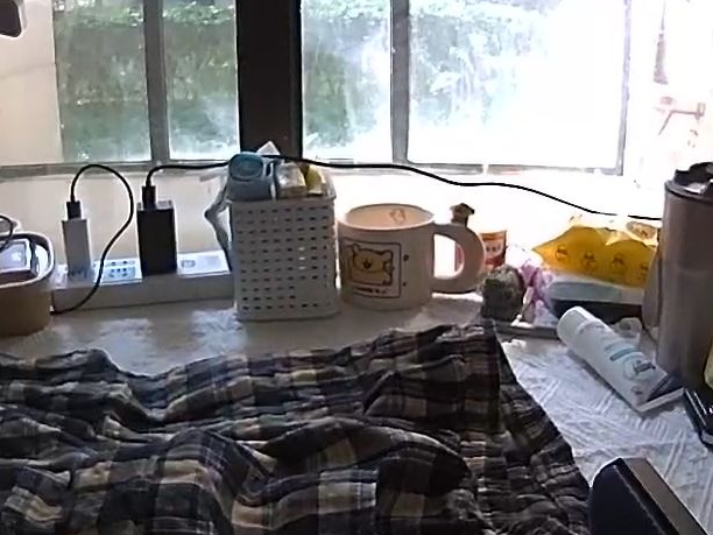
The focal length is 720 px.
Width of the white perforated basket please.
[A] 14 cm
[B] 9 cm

B

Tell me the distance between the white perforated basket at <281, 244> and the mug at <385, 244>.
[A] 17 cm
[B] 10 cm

B

